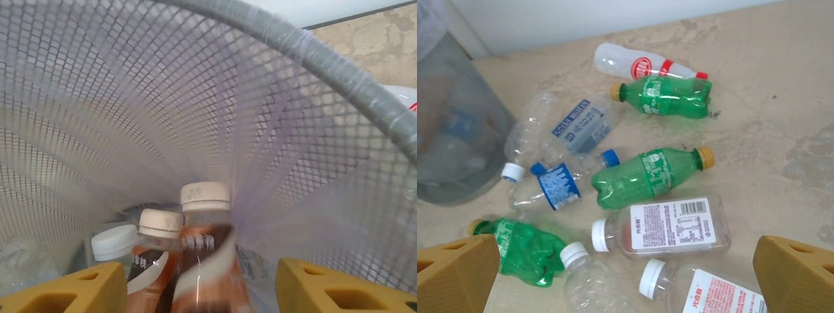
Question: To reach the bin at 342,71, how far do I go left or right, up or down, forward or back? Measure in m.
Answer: 0.037 m to the right, 0.063 m up and 0.006 m forward.

